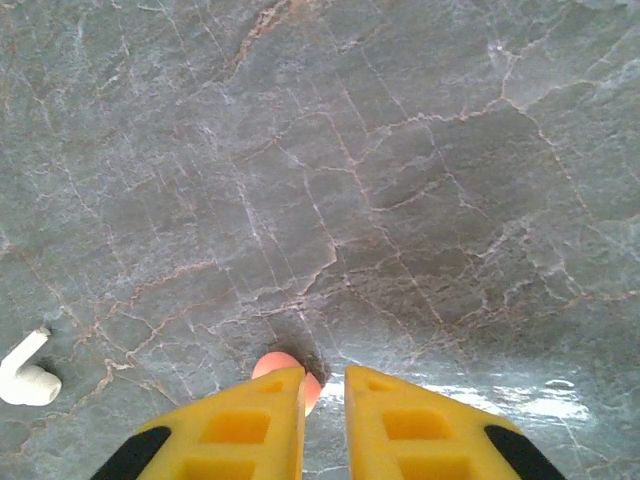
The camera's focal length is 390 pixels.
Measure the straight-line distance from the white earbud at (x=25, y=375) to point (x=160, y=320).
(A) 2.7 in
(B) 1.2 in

A

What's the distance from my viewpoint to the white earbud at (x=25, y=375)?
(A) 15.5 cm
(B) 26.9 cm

A

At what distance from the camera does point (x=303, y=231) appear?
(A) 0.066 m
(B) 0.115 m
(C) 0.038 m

B

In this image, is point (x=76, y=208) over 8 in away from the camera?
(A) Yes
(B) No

B

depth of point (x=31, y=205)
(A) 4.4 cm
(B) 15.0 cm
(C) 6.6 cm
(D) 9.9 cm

B

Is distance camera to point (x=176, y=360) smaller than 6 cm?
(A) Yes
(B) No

B

